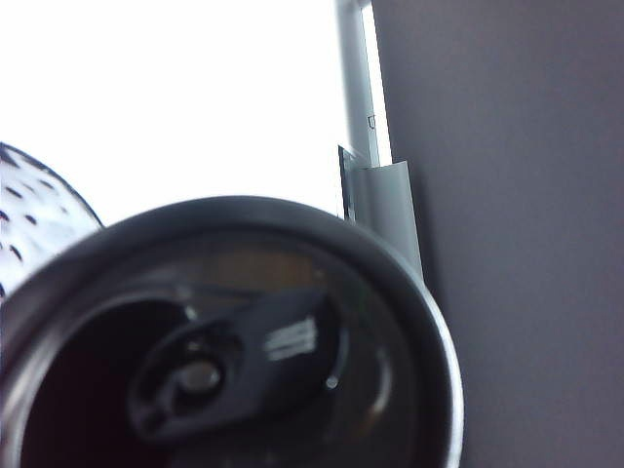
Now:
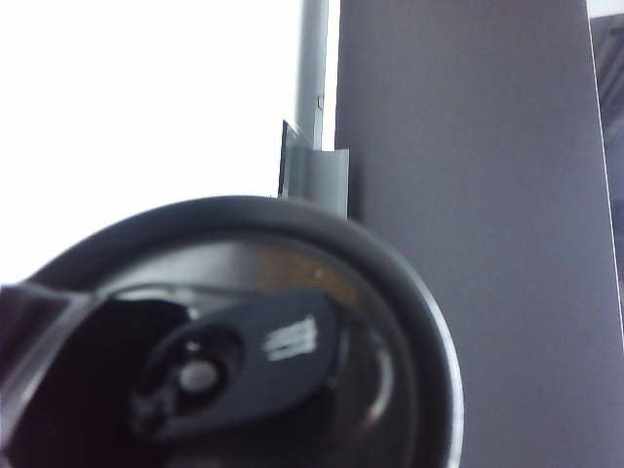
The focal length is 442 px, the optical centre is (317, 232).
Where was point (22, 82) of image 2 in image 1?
[118, 155]
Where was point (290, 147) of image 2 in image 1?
[349, 169]
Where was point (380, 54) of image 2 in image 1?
[422, 64]
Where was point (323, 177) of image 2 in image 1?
[385, 192]
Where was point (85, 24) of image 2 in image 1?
[158, 99]
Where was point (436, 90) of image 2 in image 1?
[484, 85]
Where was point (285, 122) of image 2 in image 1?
[340, 147]
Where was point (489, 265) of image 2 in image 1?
[574, 249]
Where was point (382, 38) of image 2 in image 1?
[421, 49]
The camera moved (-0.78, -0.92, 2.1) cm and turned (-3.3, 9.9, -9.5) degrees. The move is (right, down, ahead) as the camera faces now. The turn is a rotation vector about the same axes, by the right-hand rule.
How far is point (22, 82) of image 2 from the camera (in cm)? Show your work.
Match in image 1: (118, 155)
Lens distortion: small
Corrected for the turn = (118, 155) rotated by (3.3, -9.9, 9.5) degrees = (34, 77)
Parallax in x = 34 − 22 = 12 px
Pixels from centre = 34 − 317 = -283 px
Depth = (focal length × move right − pixels from centre × move ahead) / parallax = (442 × (-0.78) − (-283) × 2.1) / 12 = (-344.76 − (-594.3)) / 12 = 249.54 / 12 = 20.8 cm
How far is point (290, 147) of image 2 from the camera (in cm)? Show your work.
Match in image 1: (349, 169)
Lens distortion: small
Corrected for the turn = (349, 169) rotated by (3.3, -9.9, 9.5) degrees = (285, 143)
Parallax in x = 285 − 290 = -5 px, too small to triangulate
Depth ≈ 50.6 cm
